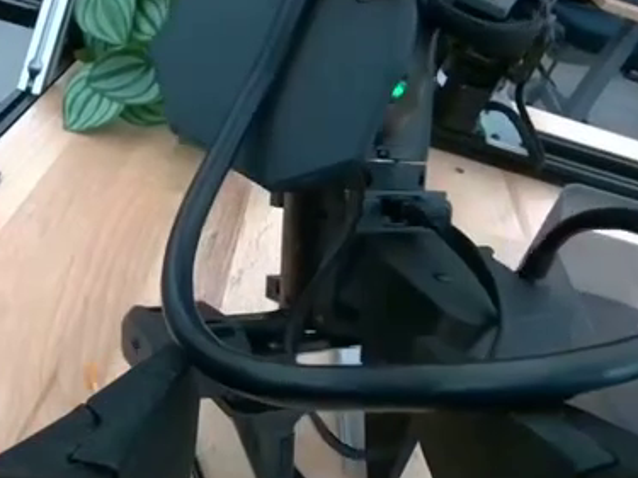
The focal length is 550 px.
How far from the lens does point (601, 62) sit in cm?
241.3

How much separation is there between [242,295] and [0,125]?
22.7 cm

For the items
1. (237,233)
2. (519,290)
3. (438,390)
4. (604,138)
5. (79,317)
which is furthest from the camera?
(604,138)

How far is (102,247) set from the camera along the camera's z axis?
0.33 metres

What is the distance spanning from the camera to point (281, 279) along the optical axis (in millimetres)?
218

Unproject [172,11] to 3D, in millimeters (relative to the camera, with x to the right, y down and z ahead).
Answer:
(-36, -55, 130)

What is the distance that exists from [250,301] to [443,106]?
0.31 metres

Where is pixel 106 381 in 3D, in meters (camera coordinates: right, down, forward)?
(-0.107, 0.072, 0.260)

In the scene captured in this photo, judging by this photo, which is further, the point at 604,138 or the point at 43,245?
the point at 604,138

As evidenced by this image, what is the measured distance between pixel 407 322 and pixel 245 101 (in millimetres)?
89

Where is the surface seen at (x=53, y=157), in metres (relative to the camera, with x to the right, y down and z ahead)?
(-0.191, -0.059, 0.374)

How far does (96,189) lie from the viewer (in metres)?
0.36

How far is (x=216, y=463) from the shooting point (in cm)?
24.8

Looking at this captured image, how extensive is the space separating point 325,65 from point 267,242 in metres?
0.26

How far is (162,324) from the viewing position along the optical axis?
17.9 centimetres

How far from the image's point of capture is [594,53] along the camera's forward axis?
2674 mm

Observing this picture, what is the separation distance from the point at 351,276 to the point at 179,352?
10.7 cm

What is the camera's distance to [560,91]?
3113 millimetres

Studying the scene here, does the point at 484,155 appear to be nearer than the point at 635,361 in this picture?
No

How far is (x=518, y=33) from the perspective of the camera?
0.583 feet

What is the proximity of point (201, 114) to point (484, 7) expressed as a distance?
0.303 feet

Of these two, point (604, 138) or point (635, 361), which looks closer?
point (635, 361)

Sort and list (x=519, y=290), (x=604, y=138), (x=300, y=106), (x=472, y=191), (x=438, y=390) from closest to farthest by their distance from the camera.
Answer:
(x=438, y=390)
(x=300, y=106)
(x=519, y=290)
(x=472, y=191)
(x=604, y=138)
